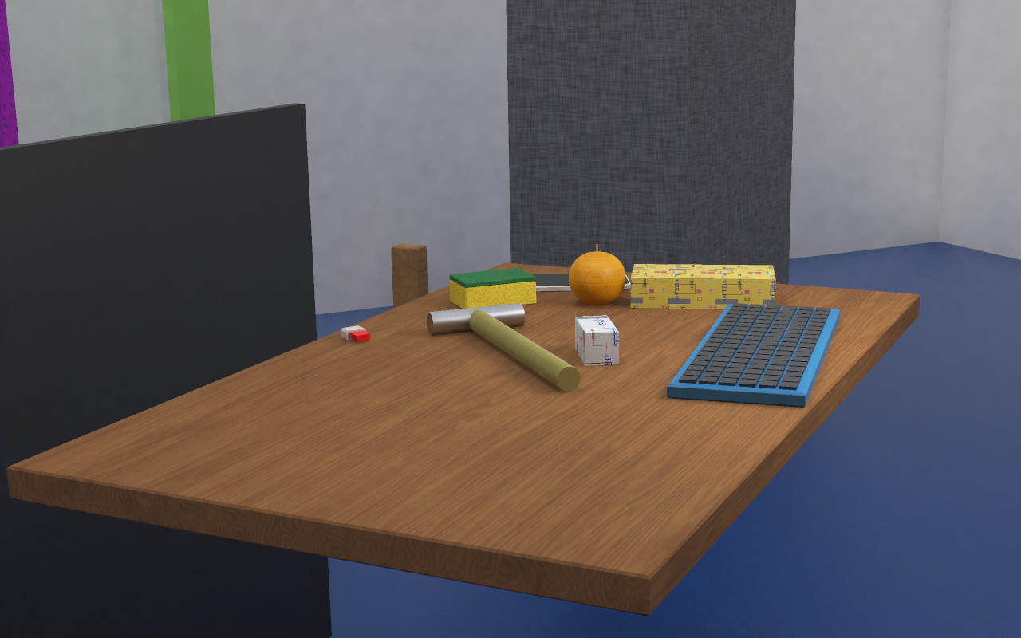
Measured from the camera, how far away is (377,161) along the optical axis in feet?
15.059

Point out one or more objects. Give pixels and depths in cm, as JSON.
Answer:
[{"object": "box", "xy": [597, 340], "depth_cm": 149.8}, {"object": "keyboard", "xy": [758, 356], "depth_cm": 146.7}]

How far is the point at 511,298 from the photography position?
5.831 feet

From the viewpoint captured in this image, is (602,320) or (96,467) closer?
(96,467)

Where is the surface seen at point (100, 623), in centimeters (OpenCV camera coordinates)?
(-52.1, 38.7, 184.7)

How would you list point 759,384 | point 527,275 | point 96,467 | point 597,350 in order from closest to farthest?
1. point 96,467
2. point 759,384
3. point 597,350
4. point 527,275

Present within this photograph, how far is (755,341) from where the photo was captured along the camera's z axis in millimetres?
1524

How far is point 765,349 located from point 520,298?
15.21 inches

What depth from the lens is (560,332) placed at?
165.1 centimetres

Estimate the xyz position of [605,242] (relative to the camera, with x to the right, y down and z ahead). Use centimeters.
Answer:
(21.3, -17.4, 327.8)

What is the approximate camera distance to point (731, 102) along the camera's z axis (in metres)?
3.402

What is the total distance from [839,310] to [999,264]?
3.771 meters

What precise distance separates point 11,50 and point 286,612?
2429mm

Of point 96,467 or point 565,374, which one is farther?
point 565,374

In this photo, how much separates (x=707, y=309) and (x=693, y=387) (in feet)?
1.261

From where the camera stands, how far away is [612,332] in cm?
149.8

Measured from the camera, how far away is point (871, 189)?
5449mm

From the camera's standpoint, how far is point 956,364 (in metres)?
3.896
